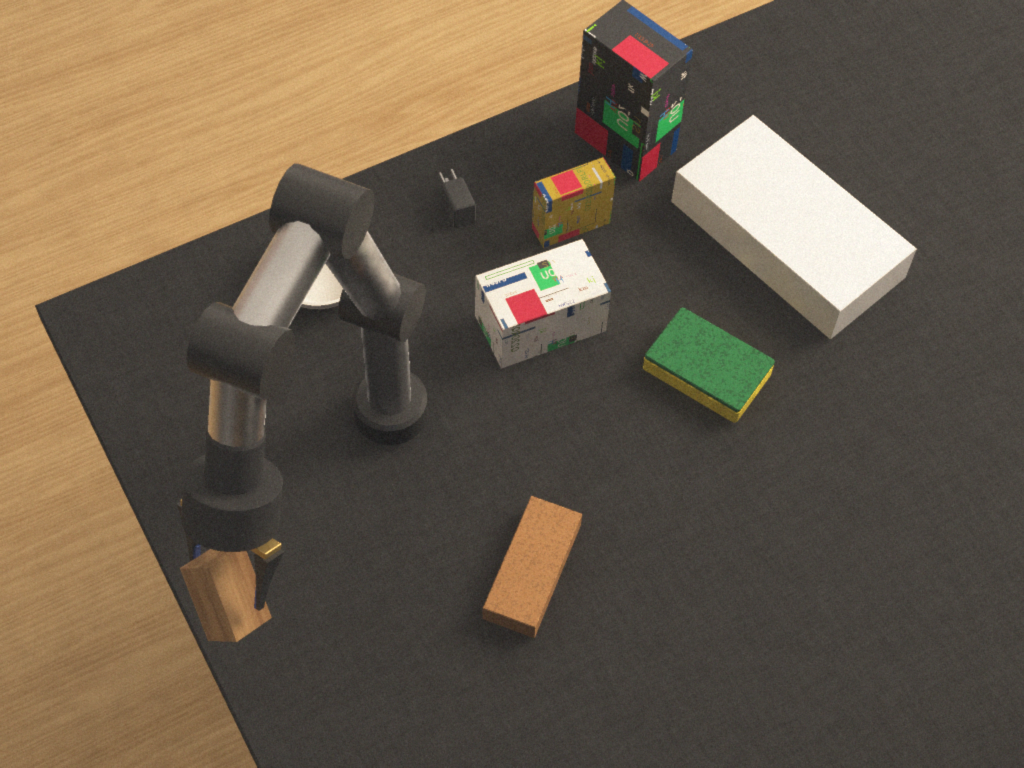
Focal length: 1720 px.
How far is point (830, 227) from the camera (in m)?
1.697
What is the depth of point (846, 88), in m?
1.856
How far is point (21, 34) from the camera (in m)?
3.064
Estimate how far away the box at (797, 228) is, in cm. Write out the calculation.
True size ≈ 23.1 cm
Edges: (706, 149), (878, 298)
Size in pixels = √((878 - 706)² + (298 - 149)²) = 228 px
Distance from the camera = focal length × true size / size in pixels = 1720 × 23.1 / 228 = 174.3 cm
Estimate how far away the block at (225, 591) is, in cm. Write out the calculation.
True size ≈ 7.2 cm
Edges: (209, 550), (243, 636)
Size in pixels = √((243 - 209)² + (636 - 550)²) = 92 px
Distance from the camera = focal length × true size / size in pixels = 1720 × 7.2 / 92 = 134.6 cm
